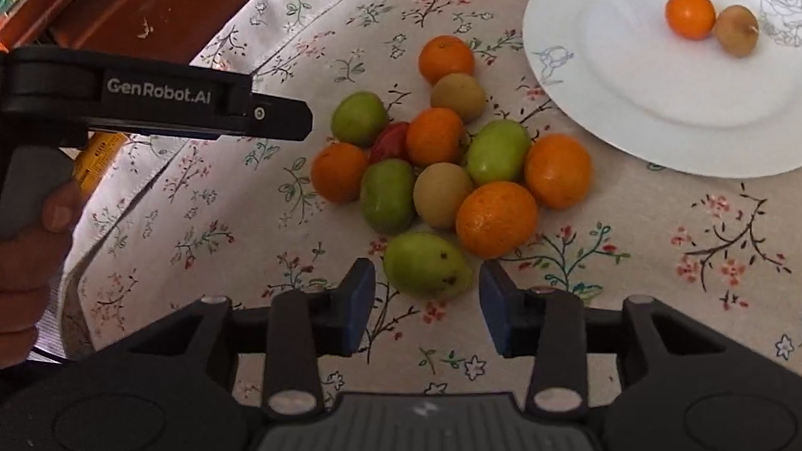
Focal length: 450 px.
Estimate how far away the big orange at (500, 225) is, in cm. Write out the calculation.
Actual span ≈ 2.9 cm
Edge pixels: (478, 187), (514, 249)
Span in pixels = √((514 - 478)² + (249 - 187)²) = 72 px
Distance from the camera = focal length · actual span / span in pixels = 450 · 2.9 / 72 = 18.1 cm
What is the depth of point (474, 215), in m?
0.178
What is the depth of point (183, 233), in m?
0.267
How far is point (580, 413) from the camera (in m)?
0.054
